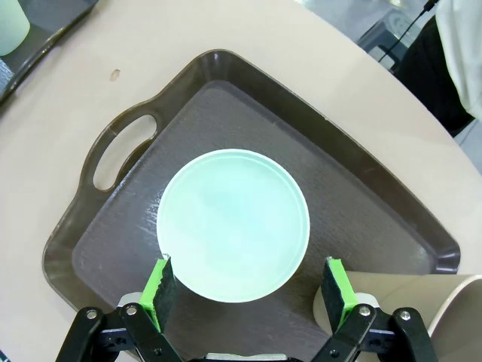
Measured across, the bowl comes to 113 millimetres.
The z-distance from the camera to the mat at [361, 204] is 264 millimetres.
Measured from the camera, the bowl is 215 millimetres away.
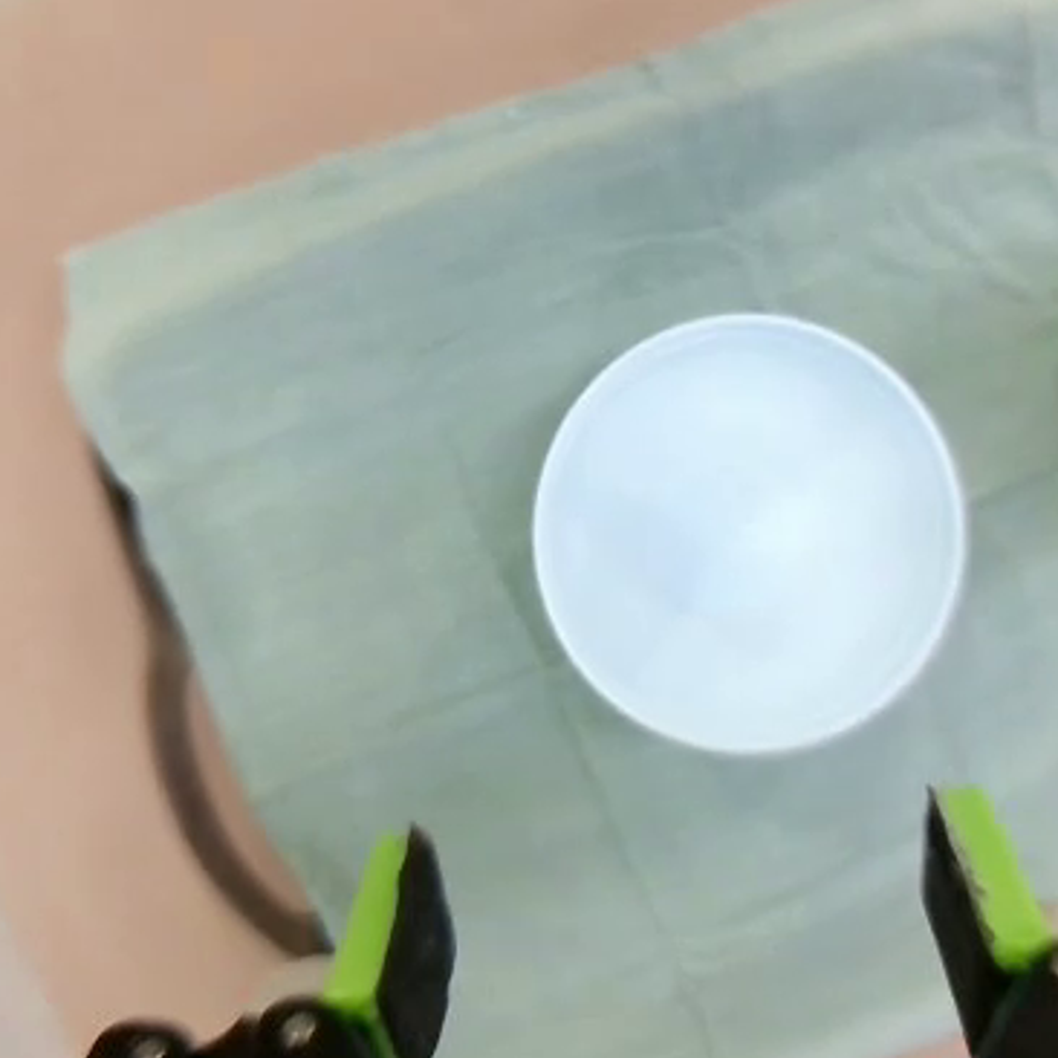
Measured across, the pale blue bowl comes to 121 millimetres.
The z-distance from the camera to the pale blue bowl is 303 millimetres.
